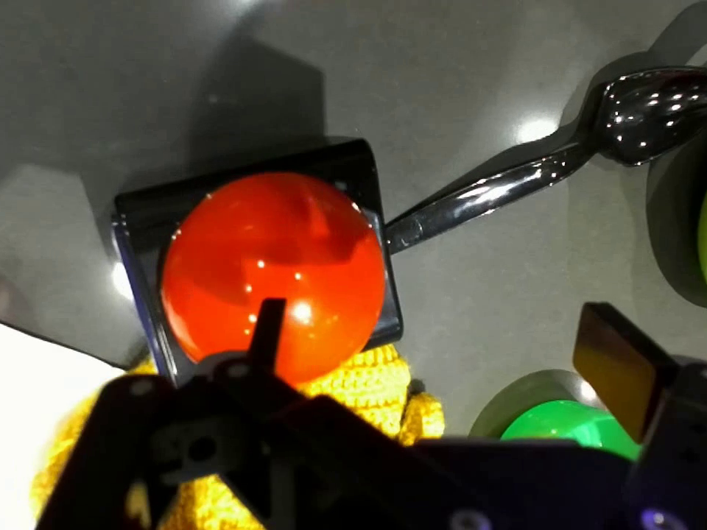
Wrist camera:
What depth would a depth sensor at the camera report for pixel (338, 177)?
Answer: 24.3 cm
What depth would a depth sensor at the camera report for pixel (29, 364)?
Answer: 27.9 cm
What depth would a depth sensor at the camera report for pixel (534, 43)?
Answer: 32.5 cm
